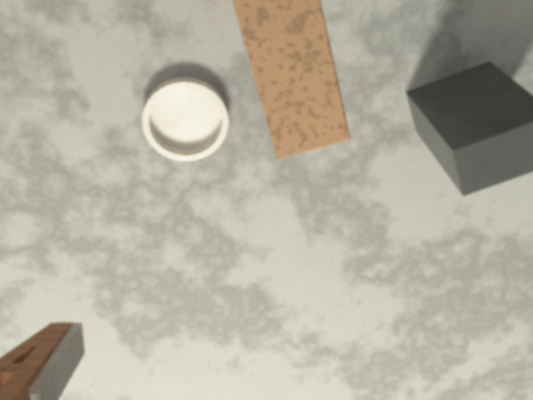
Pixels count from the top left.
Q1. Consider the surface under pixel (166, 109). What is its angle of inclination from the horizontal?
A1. roughly 0 degrees

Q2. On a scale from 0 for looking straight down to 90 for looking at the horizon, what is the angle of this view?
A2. roughly 30 degrees

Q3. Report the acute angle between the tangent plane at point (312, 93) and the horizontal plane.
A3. roughly 0 degrees

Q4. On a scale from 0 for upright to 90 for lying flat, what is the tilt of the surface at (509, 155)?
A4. roughly 90 degrees

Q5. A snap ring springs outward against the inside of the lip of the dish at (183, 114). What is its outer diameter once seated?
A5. roughly 2.1 inches

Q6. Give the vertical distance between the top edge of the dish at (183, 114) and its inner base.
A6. roughly 0.4 inches

